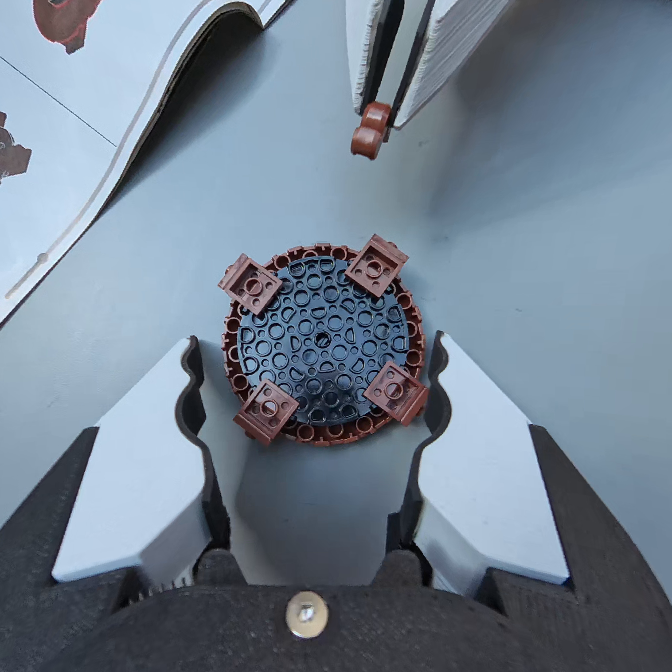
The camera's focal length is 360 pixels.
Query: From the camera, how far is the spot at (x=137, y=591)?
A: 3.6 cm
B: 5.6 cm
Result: B
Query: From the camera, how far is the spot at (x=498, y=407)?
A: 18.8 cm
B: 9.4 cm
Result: B
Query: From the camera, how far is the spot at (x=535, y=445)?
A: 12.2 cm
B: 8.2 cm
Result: B
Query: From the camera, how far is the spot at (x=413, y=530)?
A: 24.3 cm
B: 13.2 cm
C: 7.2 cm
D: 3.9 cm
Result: C
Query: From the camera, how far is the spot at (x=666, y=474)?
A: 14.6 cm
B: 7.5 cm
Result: A
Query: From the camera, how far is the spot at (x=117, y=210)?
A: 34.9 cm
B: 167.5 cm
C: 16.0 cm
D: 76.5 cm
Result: C
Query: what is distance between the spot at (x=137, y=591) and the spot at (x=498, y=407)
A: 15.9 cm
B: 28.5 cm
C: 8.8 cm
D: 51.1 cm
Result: C
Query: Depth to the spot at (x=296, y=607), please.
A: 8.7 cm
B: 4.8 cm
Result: B
